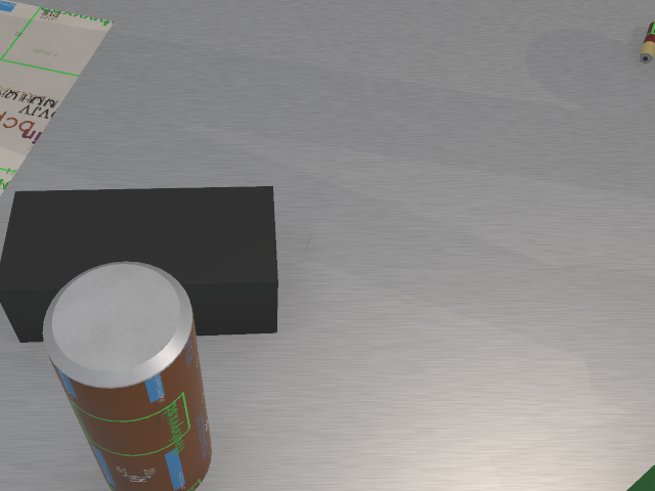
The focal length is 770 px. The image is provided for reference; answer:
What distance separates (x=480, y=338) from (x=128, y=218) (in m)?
0.205

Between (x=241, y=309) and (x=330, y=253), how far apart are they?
81mm

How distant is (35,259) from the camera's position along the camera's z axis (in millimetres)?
386

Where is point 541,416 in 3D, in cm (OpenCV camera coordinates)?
(11.4, 9.1, 40.9)

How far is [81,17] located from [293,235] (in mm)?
261

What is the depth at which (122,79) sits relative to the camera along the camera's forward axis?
1.792 feet

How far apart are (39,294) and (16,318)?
0.090ft

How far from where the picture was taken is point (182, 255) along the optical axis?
393mm

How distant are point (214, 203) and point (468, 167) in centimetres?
18.7

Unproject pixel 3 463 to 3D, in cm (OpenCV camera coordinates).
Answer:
(-15.8, 10.7, 37.5)

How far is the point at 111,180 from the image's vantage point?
0.489m

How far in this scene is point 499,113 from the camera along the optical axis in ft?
1.804

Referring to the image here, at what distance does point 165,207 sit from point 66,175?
0.114 meters

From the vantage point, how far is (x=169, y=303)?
28.0 centimetres

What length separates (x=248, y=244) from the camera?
0.400 meters

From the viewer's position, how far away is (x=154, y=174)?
1.622ft

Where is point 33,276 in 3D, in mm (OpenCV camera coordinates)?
(-145, 15, 380)

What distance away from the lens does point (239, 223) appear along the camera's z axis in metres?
0.408
